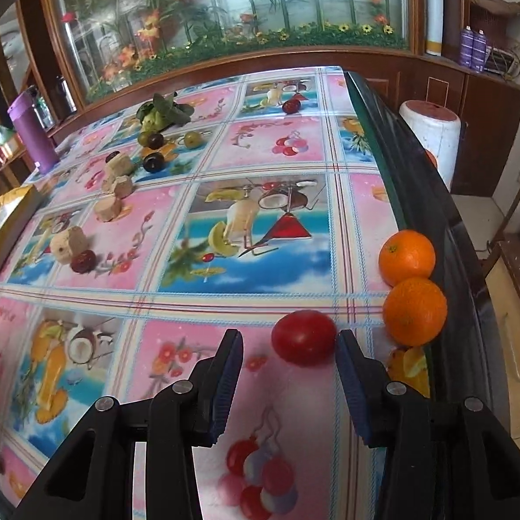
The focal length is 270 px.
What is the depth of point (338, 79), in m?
0.38
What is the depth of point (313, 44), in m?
0.90
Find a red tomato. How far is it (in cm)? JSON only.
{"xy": [304, 337], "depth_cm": 12.3}
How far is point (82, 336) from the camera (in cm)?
16.0
